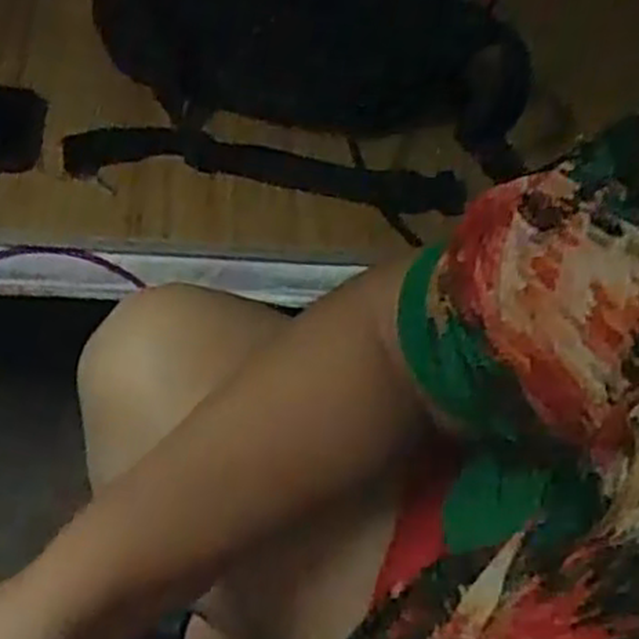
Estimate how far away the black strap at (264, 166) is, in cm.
59.6
